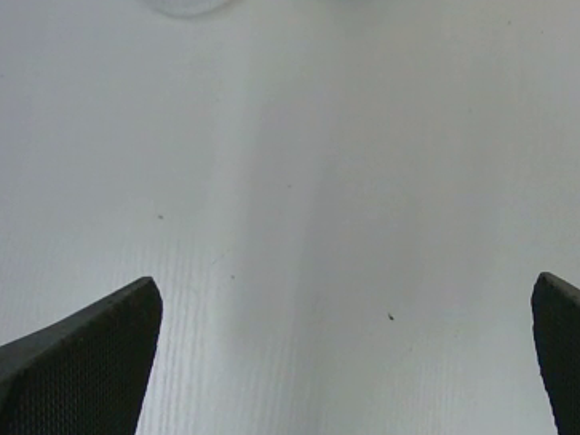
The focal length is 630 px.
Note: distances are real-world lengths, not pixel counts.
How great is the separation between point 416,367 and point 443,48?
8.68 inches

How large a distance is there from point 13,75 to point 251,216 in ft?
0.576

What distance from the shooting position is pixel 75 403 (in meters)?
0.107

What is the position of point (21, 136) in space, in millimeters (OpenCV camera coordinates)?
(-168, -51, 408)

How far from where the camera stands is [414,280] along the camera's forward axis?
0.412 metres

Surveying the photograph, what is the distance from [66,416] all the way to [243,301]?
301mm

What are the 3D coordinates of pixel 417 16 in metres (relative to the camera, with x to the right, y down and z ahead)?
(0.091, -0.142, 0.434)

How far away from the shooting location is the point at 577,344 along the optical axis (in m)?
0.114

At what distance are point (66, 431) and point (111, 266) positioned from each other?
12.09 inches

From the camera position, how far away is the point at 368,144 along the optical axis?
42.1cm

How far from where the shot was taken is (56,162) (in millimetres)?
407

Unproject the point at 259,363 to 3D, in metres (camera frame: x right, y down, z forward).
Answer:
(-0.018, 0.092, 0.400)

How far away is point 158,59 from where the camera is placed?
419 millimetres

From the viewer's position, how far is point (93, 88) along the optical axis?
0.414 m

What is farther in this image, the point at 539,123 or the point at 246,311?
the point at 539,123

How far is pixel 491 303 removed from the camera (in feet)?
1.354

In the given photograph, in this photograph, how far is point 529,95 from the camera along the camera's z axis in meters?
0.432

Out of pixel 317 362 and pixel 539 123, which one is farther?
pixel 539 123

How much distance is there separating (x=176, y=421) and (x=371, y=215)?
0.179 meters

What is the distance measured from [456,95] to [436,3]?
0.068 metres
